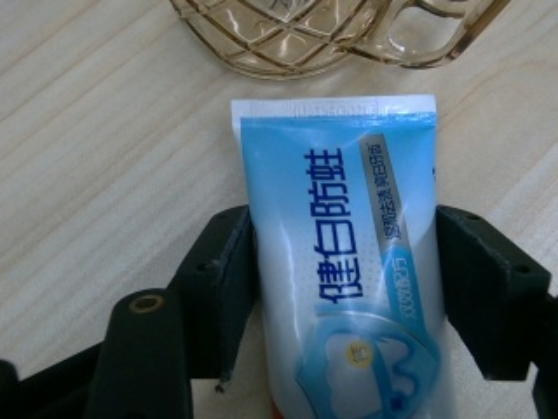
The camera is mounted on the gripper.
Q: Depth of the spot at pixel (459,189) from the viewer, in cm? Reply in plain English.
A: In this image, the depth of the spot at pixel (459,189) is roughly 11.0 cm.
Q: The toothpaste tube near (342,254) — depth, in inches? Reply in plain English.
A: The camera sees the toothpaste tube near (342,254) at a depth of 3.6 in.
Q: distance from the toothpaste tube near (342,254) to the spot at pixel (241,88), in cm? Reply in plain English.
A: The estimated distance from the spot at pixel (241,88) to the toothpaste tube near (342,254) is 6.5 cm.
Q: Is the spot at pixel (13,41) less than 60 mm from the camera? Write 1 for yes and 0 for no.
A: 0
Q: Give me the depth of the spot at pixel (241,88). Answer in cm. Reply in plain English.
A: The distance from the camera to the spot at pixel (241,88) is 12.2 cm.
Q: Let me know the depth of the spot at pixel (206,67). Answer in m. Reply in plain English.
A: The distance between the lens and the spot at pixel (206,67) is 0.124 m.
